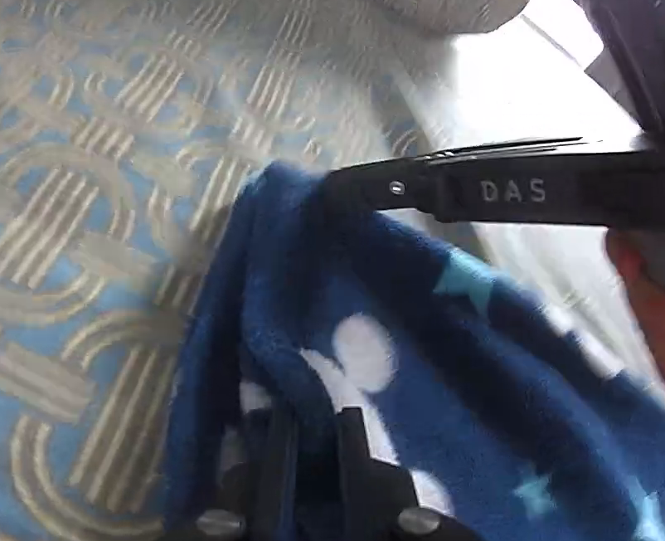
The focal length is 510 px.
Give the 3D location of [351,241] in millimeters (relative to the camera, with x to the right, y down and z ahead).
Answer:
(7, -11, 195)

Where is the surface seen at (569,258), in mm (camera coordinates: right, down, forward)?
(192, -12, 387)

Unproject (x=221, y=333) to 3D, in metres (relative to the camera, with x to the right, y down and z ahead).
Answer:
(-0.037, 0.021, 0.167)

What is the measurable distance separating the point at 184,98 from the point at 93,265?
12.2cm

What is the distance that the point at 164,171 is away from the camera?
21.6 cm

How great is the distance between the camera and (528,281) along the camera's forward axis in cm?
32.7

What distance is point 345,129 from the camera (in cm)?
31.7

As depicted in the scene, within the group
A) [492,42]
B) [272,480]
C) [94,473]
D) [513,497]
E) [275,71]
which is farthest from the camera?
[492,42]

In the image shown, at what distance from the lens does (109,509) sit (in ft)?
0.412

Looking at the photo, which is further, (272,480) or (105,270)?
(105,270)

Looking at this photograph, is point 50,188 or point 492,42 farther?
point 492,42

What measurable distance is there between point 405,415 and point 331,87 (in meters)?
0.249

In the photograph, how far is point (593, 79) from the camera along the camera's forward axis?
1984mm

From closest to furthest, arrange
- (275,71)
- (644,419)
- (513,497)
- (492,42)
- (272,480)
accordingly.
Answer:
(272,480), (513,497), (644,419), (275,71), (492,42)

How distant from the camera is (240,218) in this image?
0.657ft

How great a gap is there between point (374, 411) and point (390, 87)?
0.997ft

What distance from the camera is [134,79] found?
243 millimetres

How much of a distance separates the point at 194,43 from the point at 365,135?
0.407 feet

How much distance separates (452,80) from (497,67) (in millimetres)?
230

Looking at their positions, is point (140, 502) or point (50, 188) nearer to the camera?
point (140, 502)

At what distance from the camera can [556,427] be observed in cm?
18.9

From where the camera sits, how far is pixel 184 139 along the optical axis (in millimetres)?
235

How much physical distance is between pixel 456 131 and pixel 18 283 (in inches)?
14.10
